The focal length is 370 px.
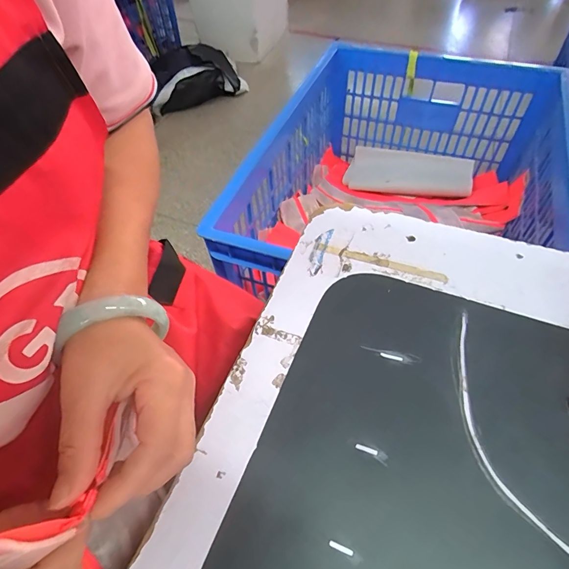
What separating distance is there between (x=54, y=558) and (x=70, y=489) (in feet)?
0.106

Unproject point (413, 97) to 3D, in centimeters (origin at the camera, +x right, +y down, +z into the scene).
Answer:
(35.7, -52.0, 101.9)

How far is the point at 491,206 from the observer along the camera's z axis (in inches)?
39.83

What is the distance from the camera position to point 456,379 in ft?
0.975

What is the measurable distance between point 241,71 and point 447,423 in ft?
7.168

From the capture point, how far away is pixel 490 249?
37.3 cm

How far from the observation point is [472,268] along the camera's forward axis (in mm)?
356

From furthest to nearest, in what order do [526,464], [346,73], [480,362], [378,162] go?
1. [378,162]
2. [346,73]
3. [480,362]
4. [526,464]

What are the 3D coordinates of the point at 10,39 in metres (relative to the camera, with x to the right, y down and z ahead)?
(-0.124, -0.111, 0.166)

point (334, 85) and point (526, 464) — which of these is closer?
point (526, 464)

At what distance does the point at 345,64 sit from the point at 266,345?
104.1 cm

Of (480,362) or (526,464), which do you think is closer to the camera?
(526,464)

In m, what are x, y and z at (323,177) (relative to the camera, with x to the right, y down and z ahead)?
(0.123, -0.338, 1.159)

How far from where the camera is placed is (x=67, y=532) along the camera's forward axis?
0.172 m

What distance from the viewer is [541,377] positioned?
29.7 centimetres

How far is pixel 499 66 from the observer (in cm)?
94.2

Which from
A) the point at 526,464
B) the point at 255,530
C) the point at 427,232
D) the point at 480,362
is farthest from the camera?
the point at 427,232

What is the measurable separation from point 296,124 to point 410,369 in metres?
0.774

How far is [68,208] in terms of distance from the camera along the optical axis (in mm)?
206

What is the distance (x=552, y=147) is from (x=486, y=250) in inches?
27.32

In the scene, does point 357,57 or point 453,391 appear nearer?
point 453,391

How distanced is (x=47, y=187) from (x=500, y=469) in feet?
1.113

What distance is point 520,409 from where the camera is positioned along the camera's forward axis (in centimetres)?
28.4
